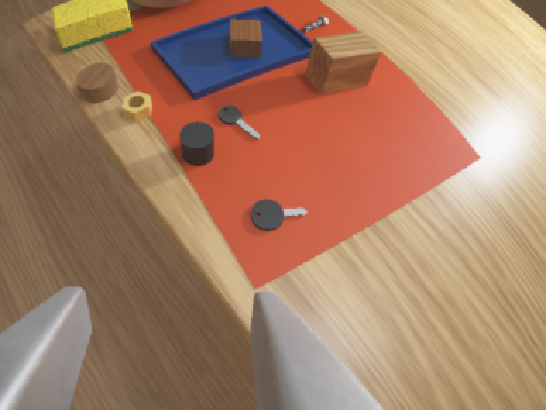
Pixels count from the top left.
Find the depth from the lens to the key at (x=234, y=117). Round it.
14 in
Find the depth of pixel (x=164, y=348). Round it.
32 in
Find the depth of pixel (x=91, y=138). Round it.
43 in
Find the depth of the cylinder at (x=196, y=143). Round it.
12 in
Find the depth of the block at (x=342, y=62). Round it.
14 in
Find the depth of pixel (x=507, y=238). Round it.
13 in
